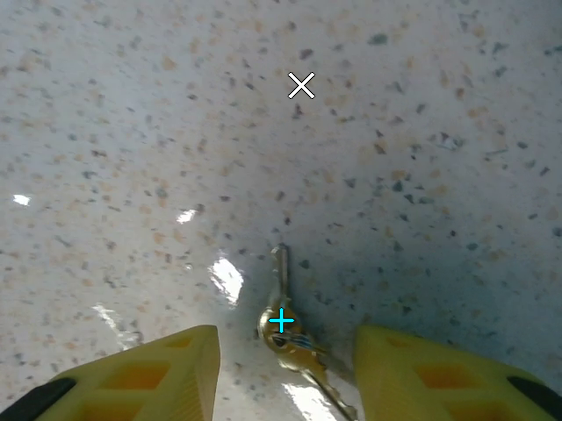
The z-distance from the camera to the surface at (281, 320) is 3.8 in.
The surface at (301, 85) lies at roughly 3.6 in from the camera.
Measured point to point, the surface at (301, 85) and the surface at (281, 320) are 2.6 in apart.
